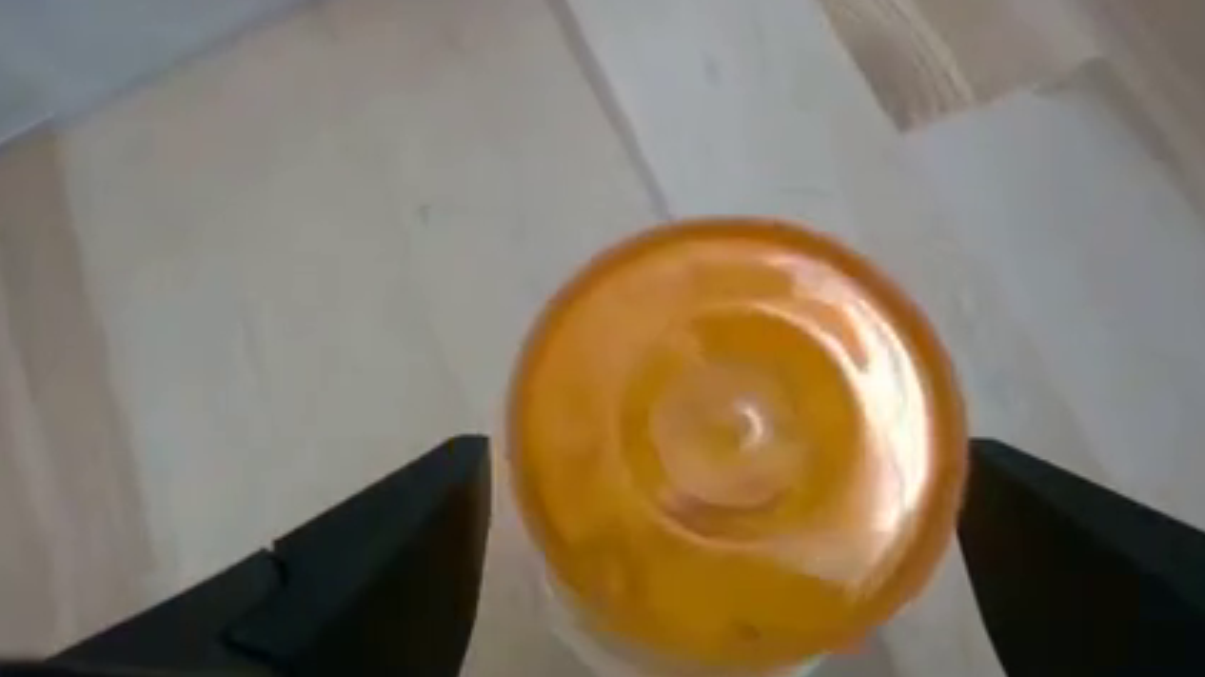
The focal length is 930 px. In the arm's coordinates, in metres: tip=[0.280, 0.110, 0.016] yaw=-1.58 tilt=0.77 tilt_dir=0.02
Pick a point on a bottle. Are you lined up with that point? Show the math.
Bottle: at (729, 469)
Where the gripper would land if lowered straight down: (729, 473)
Error right in the picture ~ -0.002 m
Error up in the picture ~ -0.003 m
Picture right, in the arm's axes = (cos(yaw), sin(yaw)) = (cos(-1.58), sin(-1.58)) = (-0.009, -1.000)
Picture up, in the arm's axes = (-sin(yaw), cos(yaw)) = (1.000, -0.009)
Move = error right * picture right + error up * picture up = -0.002 * (-0.009, -1.000) + (-0.003) * (1.000, -0.009) = (-0.003, 0.002) m
New position = tip + move = (0.280, 0.110) + (-0.003, 0.002) = (0.277, 0.112) m
Length of the move = sqrt((-0.003)**2 + 0.002**2) = 0.004 m
Lined up (within 0.02 m)? 0.004 < 0.02, so yes
